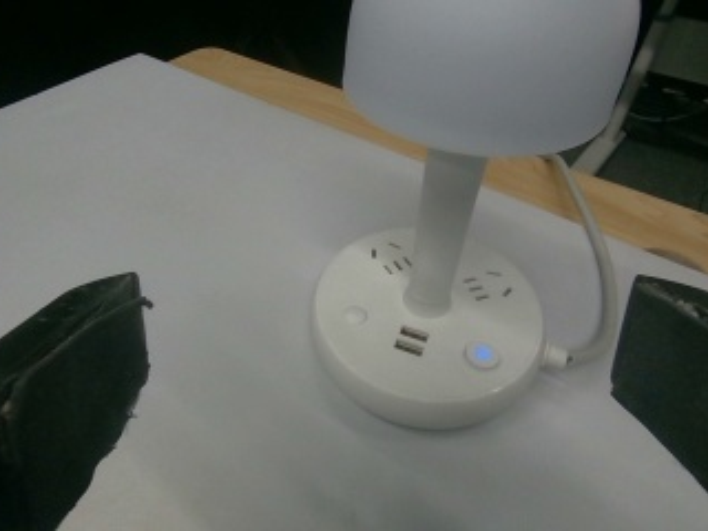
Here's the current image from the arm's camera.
Query: How far does the lit blue button at pixel (483,355) lie from the point of view of this shot? In mm, please. A rough figure will do. Number only.
Result: 222
Query: How far does the spot at (147,58) lie from the point of view of this shot? In mm, please. A rough figure will do. Number only.
Result: 514
Query: How far does the spot at (158,273) lie from the point of view of this shot? In mm, please. A rough figure will do. Number only.
Result: 294
